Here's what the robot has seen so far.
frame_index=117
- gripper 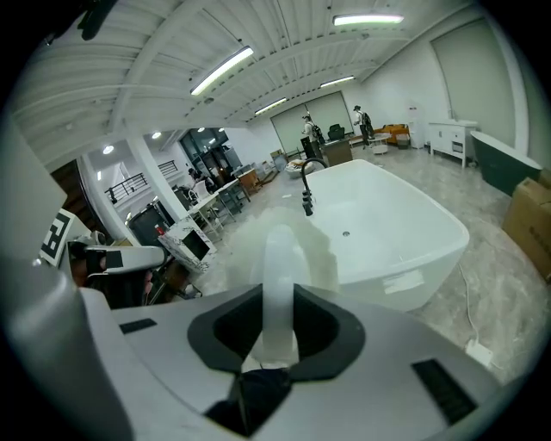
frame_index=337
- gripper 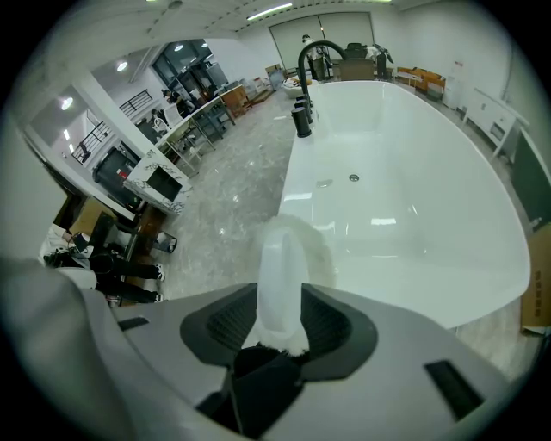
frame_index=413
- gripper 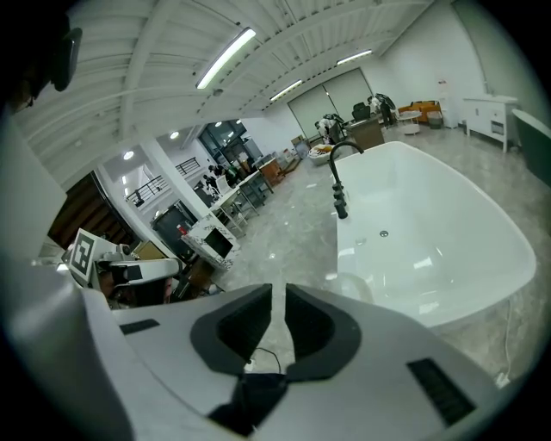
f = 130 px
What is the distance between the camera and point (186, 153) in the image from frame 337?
1.90 metres
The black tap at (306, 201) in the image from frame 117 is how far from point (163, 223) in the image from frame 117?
2.16 metres
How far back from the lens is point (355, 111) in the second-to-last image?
0.78 metres
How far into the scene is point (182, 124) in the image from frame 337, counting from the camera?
1.48 metres
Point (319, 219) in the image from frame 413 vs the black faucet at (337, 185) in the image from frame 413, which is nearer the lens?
the black faucet at (337, 185) in the image from frame 413
